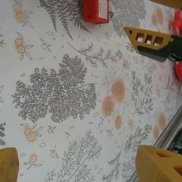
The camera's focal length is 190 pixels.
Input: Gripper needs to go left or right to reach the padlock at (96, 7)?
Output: right
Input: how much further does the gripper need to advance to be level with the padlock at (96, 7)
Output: around 21.1 centimeters
